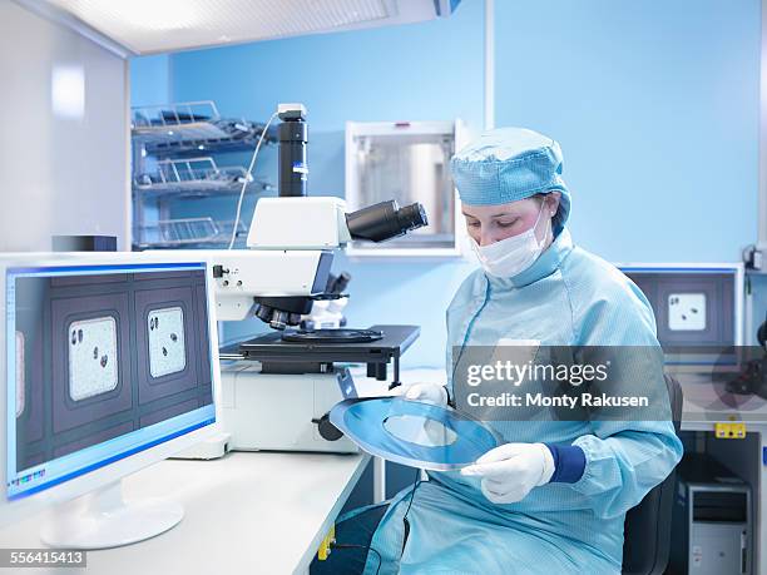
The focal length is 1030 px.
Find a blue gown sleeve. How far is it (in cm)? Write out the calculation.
Position in the image: (626, 440)
Edge pixels: (626, 279), (626, 510)
Apparent size = 510 - 279 = 231 px
Actual size ≈ 39.7 cm
Depth = focal length · actual size / apparent size = 1030 · 39.7 / 231 = 177.0 cm
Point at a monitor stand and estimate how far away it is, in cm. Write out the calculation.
Position in the image: (108, 520)
Edge pixels: (41, 528), (183, 511)
Apparent size = √((183 - 41)² + (528 - 511)²) = 143 px
Actual size ≈ 22.9 cm
Depth = focal length · actual size / apparent size = 1030 · 22.9 / 143 = 164.9 cm
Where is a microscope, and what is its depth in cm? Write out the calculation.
Position in the image: (281, 297)
Edge pixels: (278, 450), (303, 109)
Apparent size = √((303 - 278)² + (450 - 109)²) = 342 px
Actual size ≈ 67.8 cm
Depth = focal length · actual size / apparent size = 1030 · 67.8 / 342 = 204.2 cm
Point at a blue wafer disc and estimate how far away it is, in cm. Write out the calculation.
Position in the image: (414, 432)
Edge pixels: (330, 416), (496, 446)
Apparent size = √((496 - 330)² + (446 - 416)²) = 169 px
Actual size ≈ 29.9 cm
Depth = focal length · actual size / apparent size = 1030 · 29.9 / 169 = 182.2 cm
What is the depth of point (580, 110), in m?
3.316
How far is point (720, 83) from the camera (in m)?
3.218
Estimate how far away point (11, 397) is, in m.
1.432
